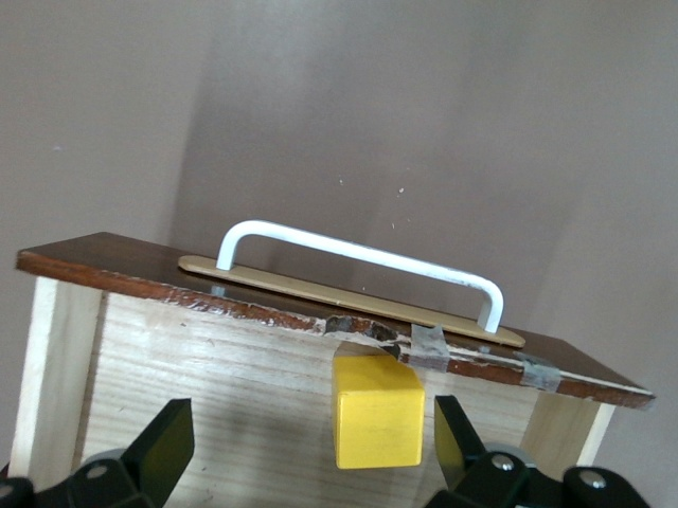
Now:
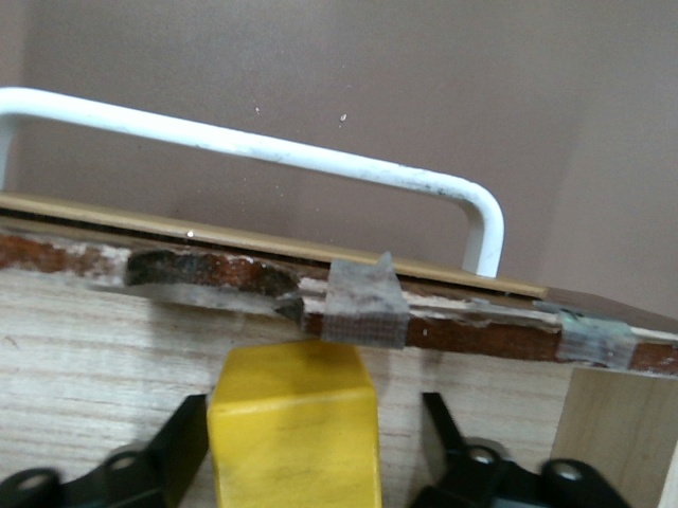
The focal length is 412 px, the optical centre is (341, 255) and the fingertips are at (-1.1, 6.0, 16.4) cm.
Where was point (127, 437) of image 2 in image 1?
[267, 403]
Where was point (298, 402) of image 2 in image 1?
[384, 394]
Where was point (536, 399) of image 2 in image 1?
[516, 402]
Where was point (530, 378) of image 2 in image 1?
[513, 389]
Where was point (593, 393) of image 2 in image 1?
[552, 401]
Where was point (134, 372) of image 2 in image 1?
[275, 365]
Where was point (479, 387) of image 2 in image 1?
[480, 392]
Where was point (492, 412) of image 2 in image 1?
[487, 407]
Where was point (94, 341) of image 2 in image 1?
[256, 346]
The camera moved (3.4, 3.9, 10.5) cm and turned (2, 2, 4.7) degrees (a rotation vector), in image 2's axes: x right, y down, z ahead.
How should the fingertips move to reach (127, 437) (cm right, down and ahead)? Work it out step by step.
In image 1: (267, 403)
Lens distortion: small
With the camera's turn undone = (267, 403) rotated by (-2, -2, -4.7) degrees = (264, 427)
Shift in x = 264 - 127 = 137 px
Pixels from centre = 264 - 341 = -77 px
Depth = (focal length · move right - pixels from centre · move ahead) / shift = (412 · 3.4 - (-77) · 10.5) / 137 = (1400.8 - (-808.5)) / 137 = 2209.3 / 137 = 16.1 cm
Right of the camera ≈ -8.5 cm
Down from the camera ≈ 7.2 cm
Offset = (right, down, depth) - fingertips = (-8.5, 7.2, 16.1) - (-1.1, 6.0, 16.4) = (-7.4, 1.2, -0.3) cm
Between the fingers? no
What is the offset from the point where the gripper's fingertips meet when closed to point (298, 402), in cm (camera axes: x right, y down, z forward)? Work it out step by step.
In image 1: (384, 394)
Lens distortion: small
With the camera's turn undone = (384, 394) rotated by (-2, -2, -4.7) degrees = (382, 406)
Shift in x = 382 - 298 = 84 px
Pixels from centre = 382 - 341 = 41 px
Depth = (focal length · move right - pixels from centre · move ahead) / shift = (412 · 3.4 - 41 · 10.5) / 84 = (1400.8 - 430.5) / 84 = 970.3 / 84 = 11.6 cm
Right of the camera = (x - centre x) · depth / focal length = (298 - 341) · 11.6 / 412 = -1.2 cm
Down from the camera = (y - centre y) · depth / focal length = (402 - 255) · 11.6 / 412 = 4.1 cm
Offset = (right, down, depth) - fingertips = (-1.2, 4.1, 11.6) - (-1.1, 6.0, 16.4) = (-0.1, -1.9, -4.8) cm
Between the fingers? no
